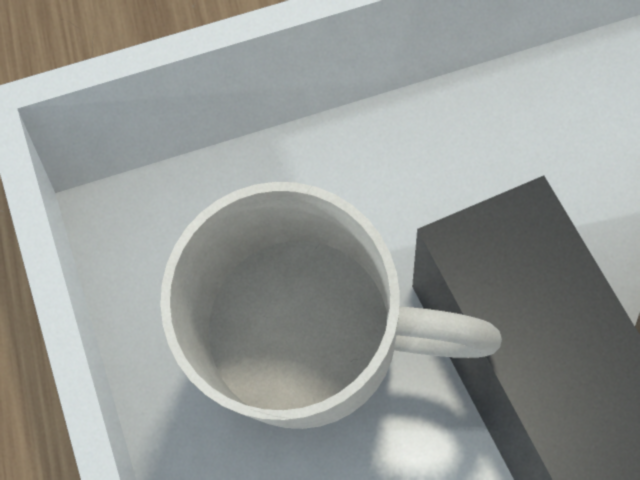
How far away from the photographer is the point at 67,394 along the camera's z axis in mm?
469

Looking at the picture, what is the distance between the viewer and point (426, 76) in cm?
60.2

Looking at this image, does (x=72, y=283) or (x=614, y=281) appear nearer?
(x=72, y=283)

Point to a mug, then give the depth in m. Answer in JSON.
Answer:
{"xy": [296, 307], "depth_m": 0.524}

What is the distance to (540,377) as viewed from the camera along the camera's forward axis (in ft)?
1.586

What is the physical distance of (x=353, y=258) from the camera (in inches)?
20.65

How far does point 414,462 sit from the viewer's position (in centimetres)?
52.9

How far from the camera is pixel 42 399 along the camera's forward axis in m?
0.548

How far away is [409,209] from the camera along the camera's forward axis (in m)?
0.577

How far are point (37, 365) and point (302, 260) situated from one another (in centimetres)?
12.2

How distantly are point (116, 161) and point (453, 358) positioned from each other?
169 millimetres

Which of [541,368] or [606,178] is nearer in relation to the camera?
[541,368]

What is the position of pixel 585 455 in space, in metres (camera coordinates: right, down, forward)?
(0.094, 0.076, 0.471)

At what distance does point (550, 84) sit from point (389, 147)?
0.080m

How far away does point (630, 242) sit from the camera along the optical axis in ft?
1.861

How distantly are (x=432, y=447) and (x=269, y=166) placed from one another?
14.5 cm

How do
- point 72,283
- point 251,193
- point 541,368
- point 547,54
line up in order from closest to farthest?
point 251,193 < point 541,368 < point 72,283 < point 547,54

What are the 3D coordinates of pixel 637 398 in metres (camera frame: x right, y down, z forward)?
(0.114, 0.057, 0.479)
